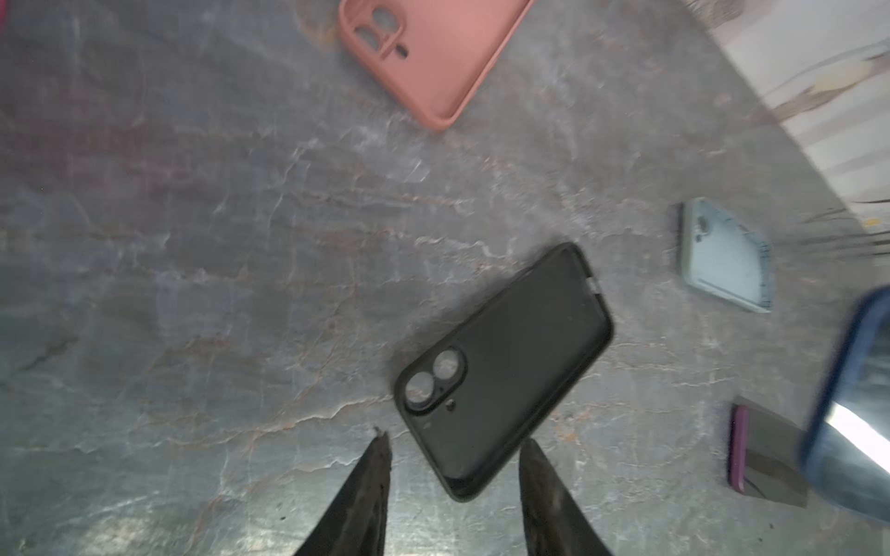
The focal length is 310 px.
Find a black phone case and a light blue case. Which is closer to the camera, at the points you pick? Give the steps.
Black phone case: pixel (530, 342), depth ~ 19.4 cm
Light blue case: pixel (724, 255), depth ~ 30.3 cm
Compare the depths: 19.4 < 30.3
Closer to the camera: black phone case
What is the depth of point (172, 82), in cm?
12.9
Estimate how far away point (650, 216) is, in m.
0.261
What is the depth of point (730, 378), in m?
0.292
